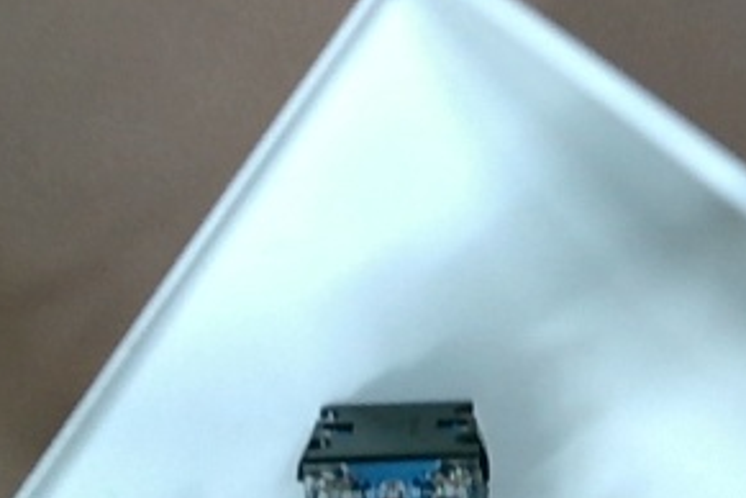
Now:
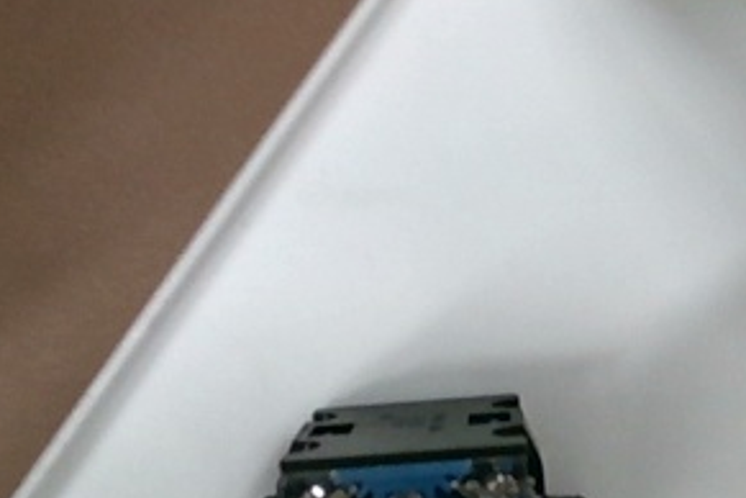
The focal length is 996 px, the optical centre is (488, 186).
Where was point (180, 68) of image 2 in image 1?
[138, 171]
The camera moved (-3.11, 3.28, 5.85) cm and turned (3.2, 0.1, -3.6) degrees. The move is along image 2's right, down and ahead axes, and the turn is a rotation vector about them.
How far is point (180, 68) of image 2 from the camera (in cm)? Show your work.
Match in image 1: (138, 171)
Lens distortion: small
Without the rotation = (138, 171) rotated by (-3.2, -0.1, 3.6) degrees = (136, 205)
Parallax in y = 205 − 68 = 137 px
Pixels from centre = 205 − 186 = 19 px
Depth = (focal length × move down − pixels from centre × move ahead) / parallax = (996 × 3.28 − 19 × 5.85) / 137 = (3266.88 − 111.15) / 137 = 3155.73 / 137 = 23.0 cm
